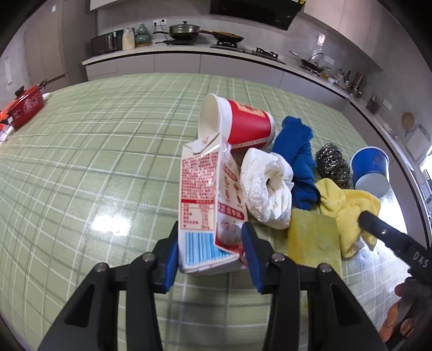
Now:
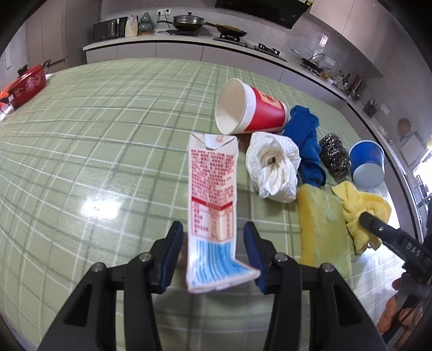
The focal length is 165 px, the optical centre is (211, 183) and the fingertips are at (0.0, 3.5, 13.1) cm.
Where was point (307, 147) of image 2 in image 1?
[299, 164]
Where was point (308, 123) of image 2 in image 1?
[299, 136]
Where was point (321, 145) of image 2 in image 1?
[317, 158]
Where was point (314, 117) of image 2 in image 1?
[307, 128]
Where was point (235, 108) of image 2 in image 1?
[212, 120]
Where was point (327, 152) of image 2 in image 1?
[324, 165]
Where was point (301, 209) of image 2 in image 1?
[290, 237]
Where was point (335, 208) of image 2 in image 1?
[328, 231]
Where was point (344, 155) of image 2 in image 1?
[344, 167]
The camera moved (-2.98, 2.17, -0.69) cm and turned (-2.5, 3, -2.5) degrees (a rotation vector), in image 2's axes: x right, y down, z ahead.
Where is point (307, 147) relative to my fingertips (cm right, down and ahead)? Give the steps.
Match in image 1: (299, 164)
Lens distortion: too large to triangulate
Depth ≈ 18.5 cm
Right of the camera ≈ 12.7 cm
Down from the camera ≈ -4.8 cm
Offset = (right, down, depth) − fingertips = (12.7, -4.8, 18.5) − (0.0, 3.5, 13.1) = (12.7, -8.3, 5.4) cm
Between the fingers? no
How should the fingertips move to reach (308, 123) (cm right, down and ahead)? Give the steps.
Match in image 1: (299, 136)
Lens distortion: too large to triangulate
Depth ≈ 18.8 cm
Right of the camera ≈ 13.5 cm
Down from the camera ≈ -8.3 cm
Offset = (right, down, depth) − fingertips = (13.5, -8.3, 18.8) − (0.0, 3.5, 13.1) = (13.5, -11.8, 5.7) cm
Between the fingers? no
